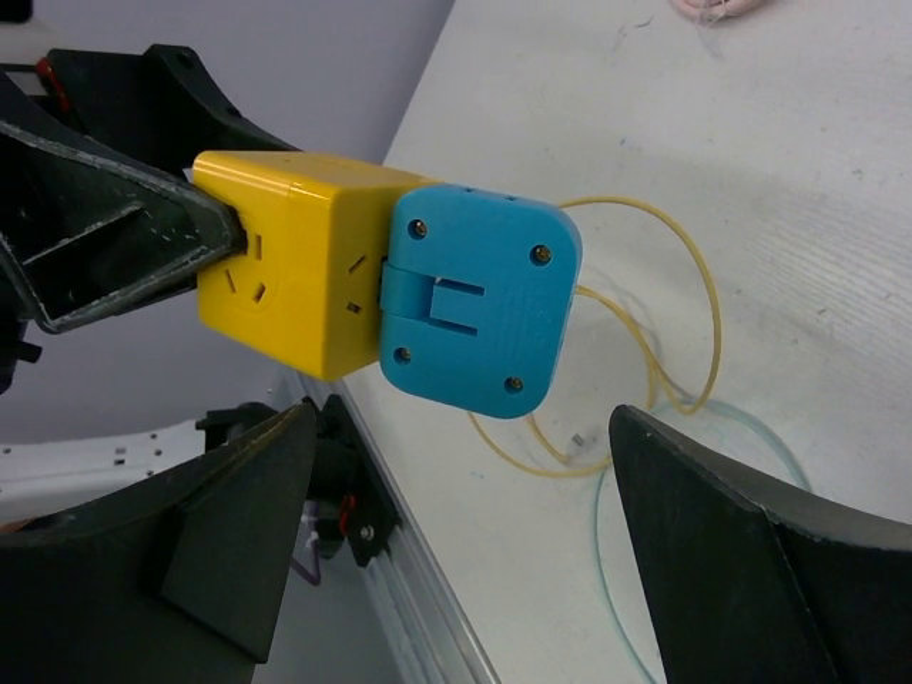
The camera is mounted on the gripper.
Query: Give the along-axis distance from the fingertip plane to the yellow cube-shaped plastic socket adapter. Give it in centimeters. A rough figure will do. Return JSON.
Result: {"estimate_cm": 3}
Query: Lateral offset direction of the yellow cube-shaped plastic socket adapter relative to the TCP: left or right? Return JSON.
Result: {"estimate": "left"}
